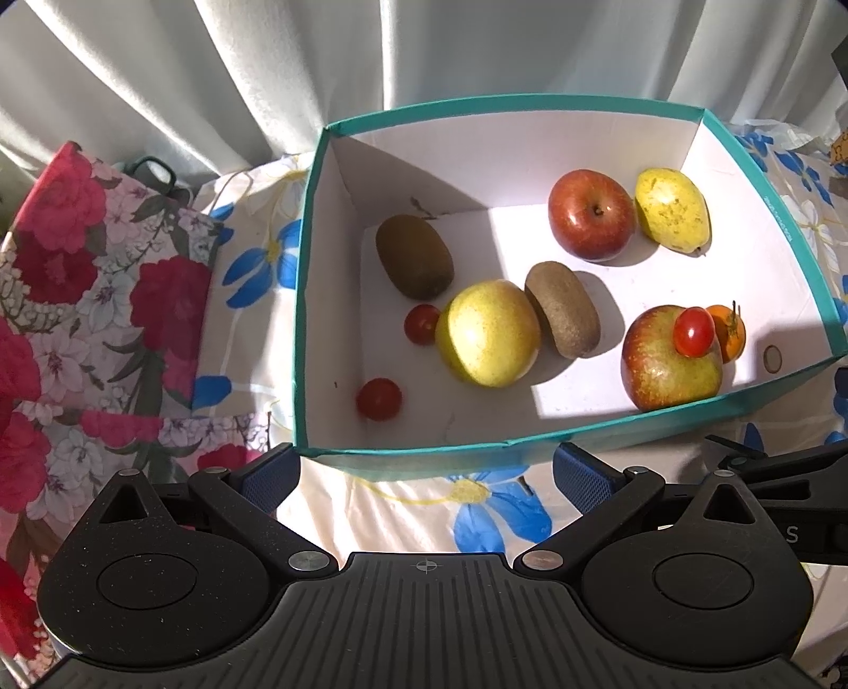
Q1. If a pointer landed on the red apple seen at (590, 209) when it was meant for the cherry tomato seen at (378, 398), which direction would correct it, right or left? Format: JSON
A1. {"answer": "left"}

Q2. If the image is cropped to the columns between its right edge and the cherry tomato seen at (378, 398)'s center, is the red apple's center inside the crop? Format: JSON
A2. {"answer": "yes"}

